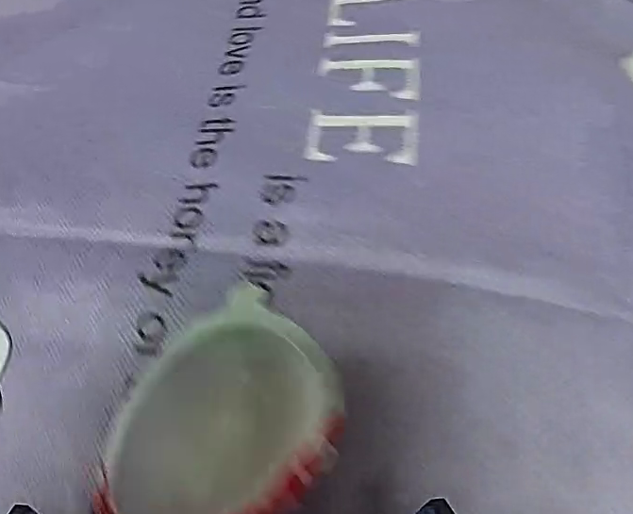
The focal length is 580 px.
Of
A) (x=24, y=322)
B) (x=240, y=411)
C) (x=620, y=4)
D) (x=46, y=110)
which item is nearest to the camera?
(x=240, y=411)

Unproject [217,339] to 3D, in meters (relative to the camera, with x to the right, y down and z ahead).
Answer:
(-0.026, 0.021, 0.149)

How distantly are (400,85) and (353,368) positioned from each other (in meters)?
0.112

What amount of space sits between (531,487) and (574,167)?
105 mm

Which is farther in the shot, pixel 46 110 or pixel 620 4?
pixel 46 110

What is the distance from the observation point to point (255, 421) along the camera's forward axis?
0.136m

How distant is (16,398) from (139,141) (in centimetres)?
11.2

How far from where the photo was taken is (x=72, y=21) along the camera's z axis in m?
0.281

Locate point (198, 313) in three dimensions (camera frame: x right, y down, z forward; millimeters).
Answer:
(-37, 18, 180)

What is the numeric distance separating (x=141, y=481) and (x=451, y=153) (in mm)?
143

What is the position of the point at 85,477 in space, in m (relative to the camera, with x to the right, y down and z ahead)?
(-0.071, 0.067, 0.159)

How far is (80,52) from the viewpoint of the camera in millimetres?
266

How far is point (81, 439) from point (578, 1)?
26.6 centimetres

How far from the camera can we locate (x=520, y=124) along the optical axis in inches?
7.68

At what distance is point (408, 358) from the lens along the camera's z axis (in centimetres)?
16.1

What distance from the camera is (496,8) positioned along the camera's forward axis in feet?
0.741

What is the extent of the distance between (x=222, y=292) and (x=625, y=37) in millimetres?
197

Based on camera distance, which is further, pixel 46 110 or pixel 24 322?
pixel 46 110

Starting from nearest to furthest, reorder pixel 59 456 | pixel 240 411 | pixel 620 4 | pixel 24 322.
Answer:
pixel 240 411 < pixel 59 456 < pixel 24 322 < pixel 620 4

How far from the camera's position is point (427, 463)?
14.6 cm

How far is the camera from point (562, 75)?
20.3 centimetres

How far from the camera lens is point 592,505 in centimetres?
13.1

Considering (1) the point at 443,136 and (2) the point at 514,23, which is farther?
(2) the point at 514,23
